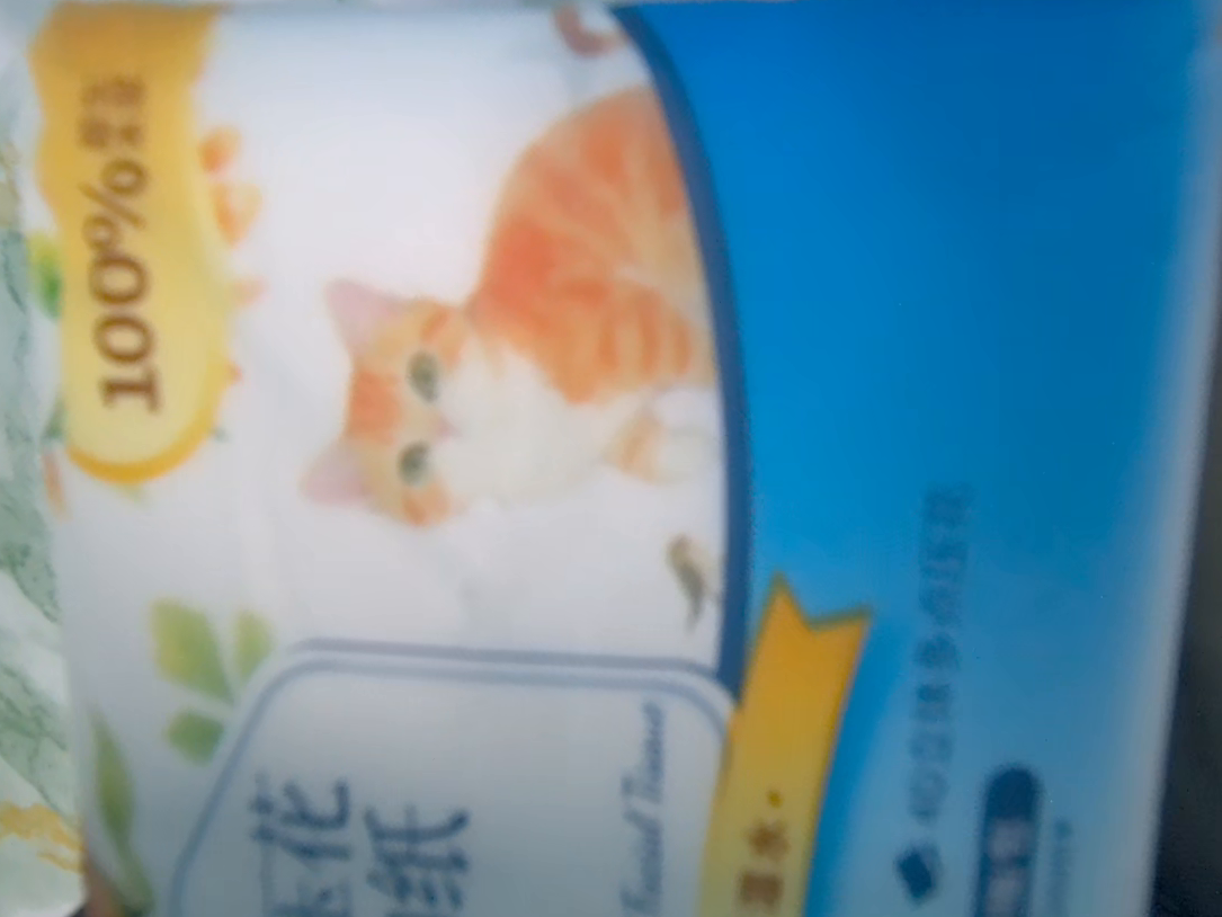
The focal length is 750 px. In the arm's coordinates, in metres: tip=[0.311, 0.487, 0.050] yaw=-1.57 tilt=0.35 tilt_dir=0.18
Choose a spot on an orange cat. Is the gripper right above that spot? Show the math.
Orange cat: pixel (504, 391)
Going straight down, the gripper lands at: (590, 711)
Offset right in the image ≈ -0.003 m
Offset up in the image ≈ 0.057 m
Image right, in the arm's axes = (cos(yaw), sin(yaw)) = (cos(-1.57), sin(-1.57)) = (0.001, -1.000)
Image up, in the arm's axes = (-sin(yaw), cos(yaw)) = (1.000, 0.001)
Move = offset right * image right + offset up * image up = -0.003 * (0.001, -1.000) + 0.057 * (1.000, 0.001) = (0.057, 0.003) m
Goal = tip + move = (0.311, 0.487) + (0.057, 0.003) = (0.368, 0.490) m
Length of the move = sqrt(0.057^2 + 0.003^2) = 0.057 m
Lined up (within 0.02 m)? 0.057 >= 0.02, so no
